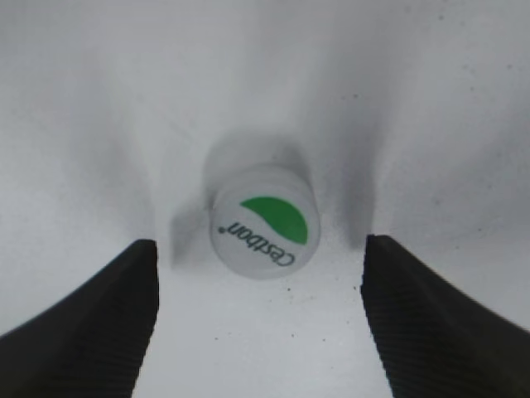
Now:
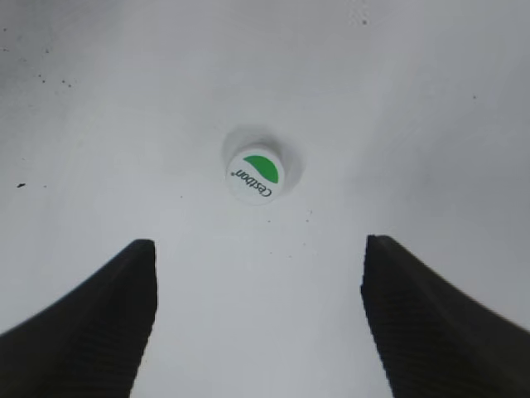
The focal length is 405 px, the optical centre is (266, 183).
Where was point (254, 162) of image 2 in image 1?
[260, 210]
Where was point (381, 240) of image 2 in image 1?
on the gripper
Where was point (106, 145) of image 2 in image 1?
out of view
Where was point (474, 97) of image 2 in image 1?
out of view
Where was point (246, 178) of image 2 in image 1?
[247, 237]
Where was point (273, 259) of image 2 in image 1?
[297, 343]
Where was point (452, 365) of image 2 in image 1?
on the gripper
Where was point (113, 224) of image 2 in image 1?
[26, 296]
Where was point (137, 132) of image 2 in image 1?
[40, 148]
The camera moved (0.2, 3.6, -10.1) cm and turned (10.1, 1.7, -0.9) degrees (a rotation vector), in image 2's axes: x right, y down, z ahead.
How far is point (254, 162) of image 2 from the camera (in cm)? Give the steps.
In image 1: (260, 210)
Lens distortion: small
Corrected for the turn = (260, 210) rotated by (-10.1, -1.7, 0.9) degrees = (247, 283)
Disparity in y = 283 - 162 = 121 px
Pixels from centre = 283 - 183 = 100 px
Depth = (focal length * move down - pixels from centre * move ahead) / disparity = (405 * 3.6 - 100 * (-10.1)) / 121 = (1458 - (-1010)) / 121 = 2468 / 121 = 20.4 cm
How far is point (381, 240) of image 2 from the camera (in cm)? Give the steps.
In image 1: it moves with the camera, so can't triangulate
Estimated depth ~ 11.3 cm
